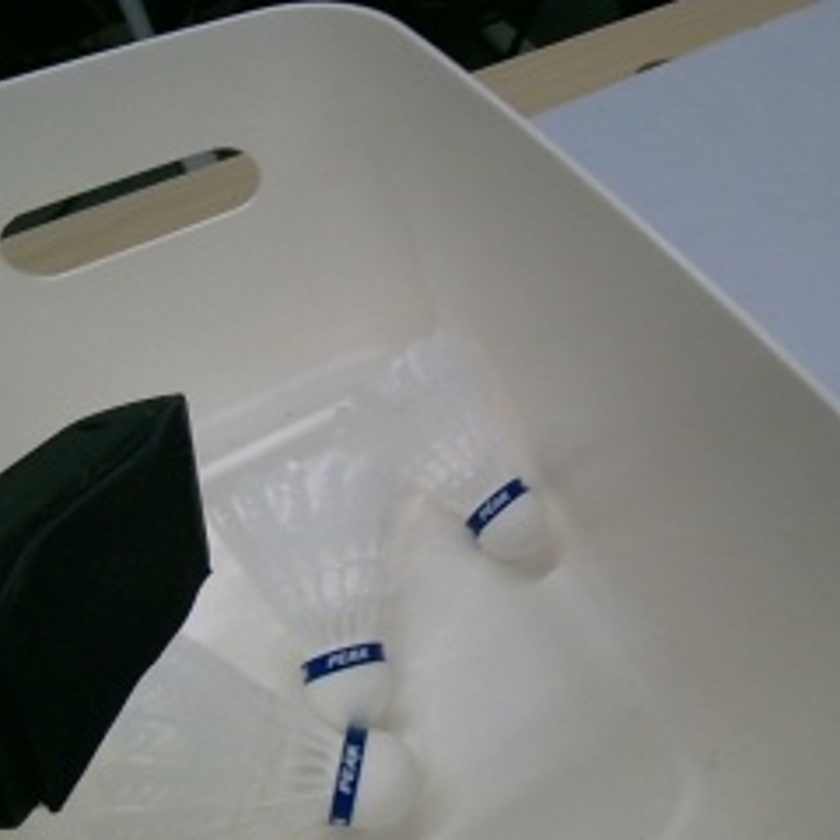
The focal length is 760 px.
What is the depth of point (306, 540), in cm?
28.5
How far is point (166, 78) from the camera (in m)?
0.227
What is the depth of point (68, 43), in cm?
163.1
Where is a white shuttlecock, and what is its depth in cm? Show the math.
Position in the image: (460, 463)
Endpoints: (412, 479), (503, 434)
Apparent size = √((503 − 412)² + (479 − 434)²) = 102 px
Actual size ≈ 4.1 cm
Distance = focal length × actual size ÷ apparent size = 760 × 4.1 ÷ 102 = 30.5 cm
